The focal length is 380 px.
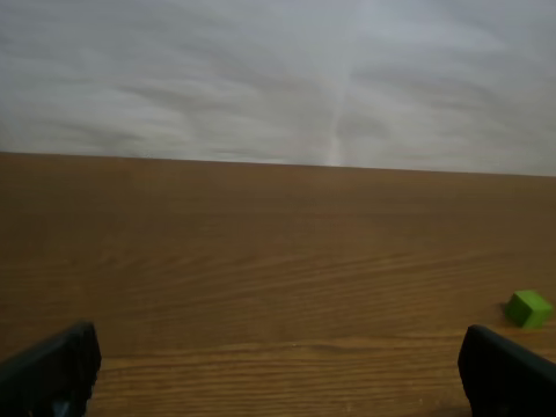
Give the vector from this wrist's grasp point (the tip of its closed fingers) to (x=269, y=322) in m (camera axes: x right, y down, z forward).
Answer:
(-0.007, 0.067, 0.242)

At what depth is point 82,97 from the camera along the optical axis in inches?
22.00

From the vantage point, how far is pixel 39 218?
1.416ft

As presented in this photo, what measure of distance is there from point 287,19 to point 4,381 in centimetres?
58.5

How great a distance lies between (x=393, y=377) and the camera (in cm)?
30.4

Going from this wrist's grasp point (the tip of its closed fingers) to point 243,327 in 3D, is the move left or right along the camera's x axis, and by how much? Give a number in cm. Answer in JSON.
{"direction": "left", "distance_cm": 2.9}

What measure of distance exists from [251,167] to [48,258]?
13.74 inches

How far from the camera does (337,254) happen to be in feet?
1.478

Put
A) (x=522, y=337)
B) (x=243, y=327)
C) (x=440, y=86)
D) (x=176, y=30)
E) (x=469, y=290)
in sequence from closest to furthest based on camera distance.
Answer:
(x=243, y=327)
(x=522, y=337)
(x=469, y=290)
(x=176, y=30)
(x=440, y=86)

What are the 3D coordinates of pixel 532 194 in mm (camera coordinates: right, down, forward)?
(484, -28, 714)

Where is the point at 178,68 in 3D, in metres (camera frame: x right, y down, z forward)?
(-0.150, -0.211, 0.565)

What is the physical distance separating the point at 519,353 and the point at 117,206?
0.476m

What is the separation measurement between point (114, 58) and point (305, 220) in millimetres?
363

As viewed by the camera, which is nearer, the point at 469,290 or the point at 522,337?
the point at 522,337

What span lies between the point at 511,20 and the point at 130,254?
689 mm

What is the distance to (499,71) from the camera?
66.4cm

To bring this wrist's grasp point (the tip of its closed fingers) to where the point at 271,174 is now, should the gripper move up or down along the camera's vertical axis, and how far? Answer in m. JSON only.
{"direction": "up", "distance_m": 0.093}

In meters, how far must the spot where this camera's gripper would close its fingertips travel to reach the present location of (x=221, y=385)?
0.209

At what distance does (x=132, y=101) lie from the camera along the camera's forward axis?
0.575 meters

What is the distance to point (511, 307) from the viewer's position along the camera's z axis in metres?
0.392

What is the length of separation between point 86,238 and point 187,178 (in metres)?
0.192

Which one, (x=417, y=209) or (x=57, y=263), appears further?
(x=417, y=209)

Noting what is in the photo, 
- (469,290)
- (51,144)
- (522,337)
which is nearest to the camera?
(522,337)

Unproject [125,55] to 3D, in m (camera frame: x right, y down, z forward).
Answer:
(-0.221, -0.223, 0.541)

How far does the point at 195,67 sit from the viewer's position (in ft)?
1.864

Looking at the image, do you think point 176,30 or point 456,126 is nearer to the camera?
point 176,30

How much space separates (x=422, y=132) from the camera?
0.698m
